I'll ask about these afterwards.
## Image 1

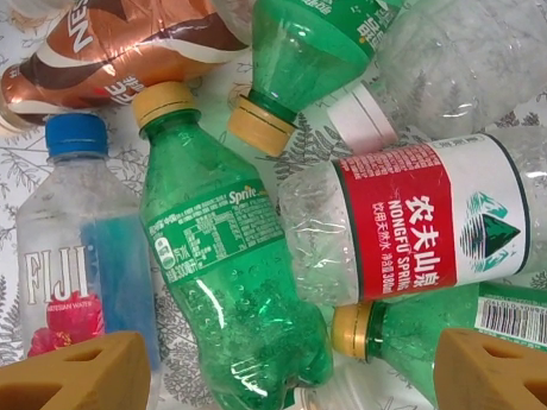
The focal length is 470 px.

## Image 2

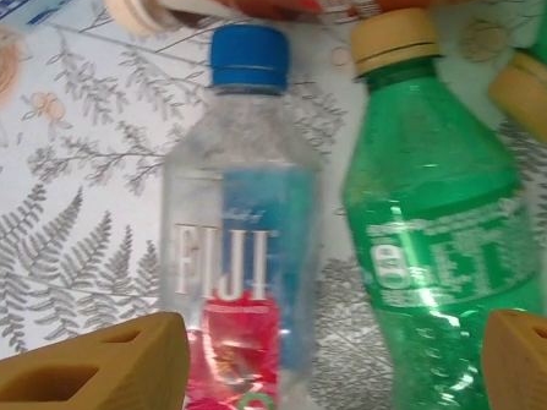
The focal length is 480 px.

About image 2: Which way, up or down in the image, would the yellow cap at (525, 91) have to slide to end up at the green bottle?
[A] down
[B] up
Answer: A
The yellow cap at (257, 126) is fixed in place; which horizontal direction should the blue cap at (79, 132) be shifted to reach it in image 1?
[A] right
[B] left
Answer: A
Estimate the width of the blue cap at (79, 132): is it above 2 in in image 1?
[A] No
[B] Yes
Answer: A
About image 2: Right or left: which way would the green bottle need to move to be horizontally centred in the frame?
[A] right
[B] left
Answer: B
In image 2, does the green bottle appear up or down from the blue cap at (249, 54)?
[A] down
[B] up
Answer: A
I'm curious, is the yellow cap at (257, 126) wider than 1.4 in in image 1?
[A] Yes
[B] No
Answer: B
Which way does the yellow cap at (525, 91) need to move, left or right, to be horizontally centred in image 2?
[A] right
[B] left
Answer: B
